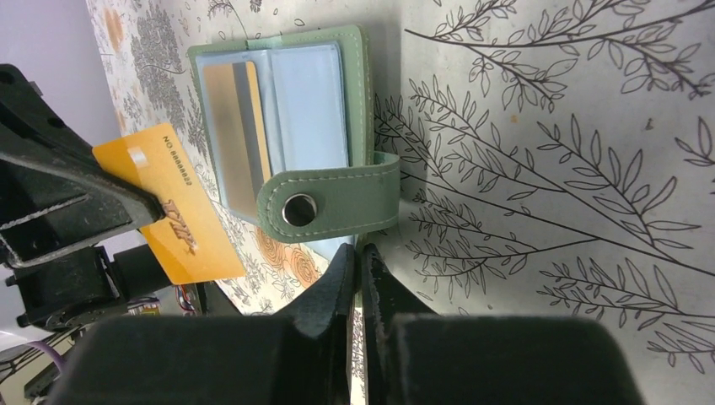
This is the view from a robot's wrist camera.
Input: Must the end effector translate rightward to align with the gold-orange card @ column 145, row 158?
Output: nope
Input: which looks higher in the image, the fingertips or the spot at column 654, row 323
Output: the fingertips
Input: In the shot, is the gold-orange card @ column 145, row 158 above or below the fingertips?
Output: above
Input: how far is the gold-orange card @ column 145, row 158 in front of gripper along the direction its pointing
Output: about 48 mm
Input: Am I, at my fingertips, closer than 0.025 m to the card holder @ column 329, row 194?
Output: nope
